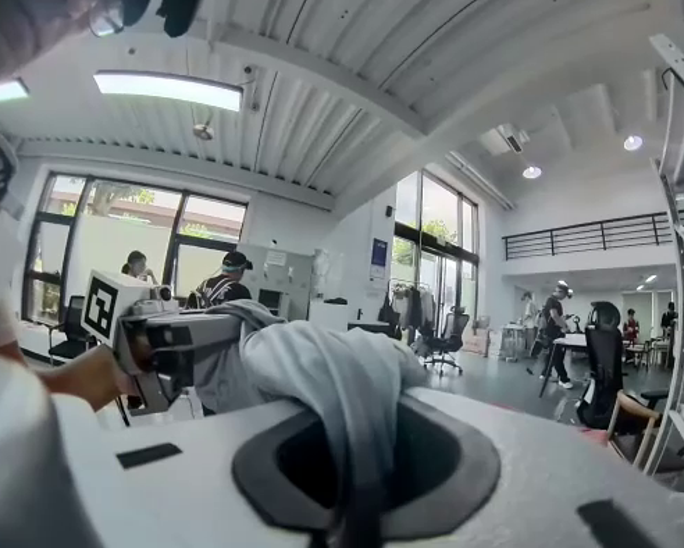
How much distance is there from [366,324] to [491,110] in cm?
276.8

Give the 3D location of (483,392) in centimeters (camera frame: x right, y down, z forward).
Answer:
(179.5, 156.7, 212.2)

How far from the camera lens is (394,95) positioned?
1.321 meters

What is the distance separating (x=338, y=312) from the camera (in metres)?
2.663

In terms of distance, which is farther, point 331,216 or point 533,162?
point 533,162

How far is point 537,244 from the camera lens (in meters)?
4.665

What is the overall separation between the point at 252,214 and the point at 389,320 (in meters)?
2.653

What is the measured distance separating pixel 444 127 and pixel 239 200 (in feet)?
9.346

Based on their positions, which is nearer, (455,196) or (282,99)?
(282,99)

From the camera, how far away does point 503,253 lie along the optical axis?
5.697 meters

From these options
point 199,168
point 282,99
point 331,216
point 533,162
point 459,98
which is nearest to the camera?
point 459,98

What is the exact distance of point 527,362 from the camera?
3319mm

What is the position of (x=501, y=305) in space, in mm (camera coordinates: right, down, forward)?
(4980, 990, 5426)

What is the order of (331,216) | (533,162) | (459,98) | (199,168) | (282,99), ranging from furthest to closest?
(533,162) → (331,216) → (199,168) → (282,99) → (459,98)

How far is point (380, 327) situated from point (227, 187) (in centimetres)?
299.9

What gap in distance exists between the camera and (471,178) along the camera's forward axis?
4.949m

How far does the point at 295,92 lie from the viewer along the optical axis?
55.92 inches

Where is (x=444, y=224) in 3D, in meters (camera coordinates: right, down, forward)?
(2.603, -1.294, 4.909)

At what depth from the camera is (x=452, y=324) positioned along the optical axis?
3.509m

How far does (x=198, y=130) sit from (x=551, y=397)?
4729 mm

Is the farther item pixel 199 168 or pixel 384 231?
pixel 384 231

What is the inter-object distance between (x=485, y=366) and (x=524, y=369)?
2.598 feet

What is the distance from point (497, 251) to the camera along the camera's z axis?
218.59 inches
